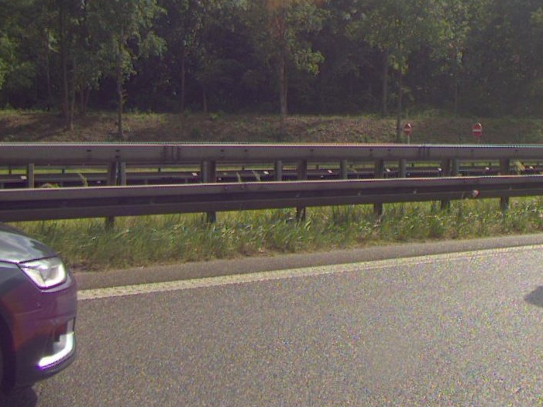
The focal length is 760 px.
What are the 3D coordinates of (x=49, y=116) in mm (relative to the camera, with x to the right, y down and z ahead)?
(-17441, -6497, 58081)

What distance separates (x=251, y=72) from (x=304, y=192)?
60033 millimetres

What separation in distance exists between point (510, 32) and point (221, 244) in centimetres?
7104

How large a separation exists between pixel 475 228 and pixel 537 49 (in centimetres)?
5957

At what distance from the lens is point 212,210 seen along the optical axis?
9434 millimetres

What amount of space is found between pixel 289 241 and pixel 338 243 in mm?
753

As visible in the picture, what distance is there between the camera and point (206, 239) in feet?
27.0

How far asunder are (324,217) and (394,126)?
53.0m

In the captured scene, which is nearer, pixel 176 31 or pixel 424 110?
pixel 176 31

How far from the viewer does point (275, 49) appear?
6217 cm

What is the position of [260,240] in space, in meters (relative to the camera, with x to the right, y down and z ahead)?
(-0.14, 0.39, 8.65)

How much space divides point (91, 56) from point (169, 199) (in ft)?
157

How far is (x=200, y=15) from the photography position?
76.1 m

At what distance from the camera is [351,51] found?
78707mm

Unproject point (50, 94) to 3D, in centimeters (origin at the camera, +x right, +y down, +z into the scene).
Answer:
(-2029, -955, 6798)

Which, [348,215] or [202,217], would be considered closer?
[202,217]

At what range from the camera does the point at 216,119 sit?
201ft

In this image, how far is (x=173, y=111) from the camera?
62.1 meters

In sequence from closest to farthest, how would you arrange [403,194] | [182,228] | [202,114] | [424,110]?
1. [182,228]
2. [403,194]
3. [202,114]
4. [424,110]

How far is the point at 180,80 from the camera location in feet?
235

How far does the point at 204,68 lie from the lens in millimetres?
70320

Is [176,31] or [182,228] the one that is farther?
[176,31]

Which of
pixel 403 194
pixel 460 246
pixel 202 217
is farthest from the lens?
pixel 403 194
